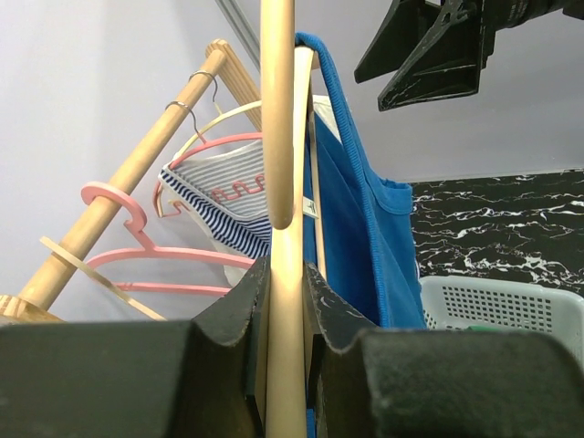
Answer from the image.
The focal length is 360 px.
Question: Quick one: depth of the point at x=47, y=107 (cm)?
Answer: 58.4cm

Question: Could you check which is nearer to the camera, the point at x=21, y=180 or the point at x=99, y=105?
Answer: The point at x=21, y=180

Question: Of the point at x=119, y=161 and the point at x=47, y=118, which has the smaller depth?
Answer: The point at x=47, y=118

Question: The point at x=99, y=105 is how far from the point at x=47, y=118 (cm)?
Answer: 9.2cm

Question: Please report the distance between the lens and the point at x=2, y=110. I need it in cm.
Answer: 53.9cm

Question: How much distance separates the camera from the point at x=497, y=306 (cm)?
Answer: 59.9cm

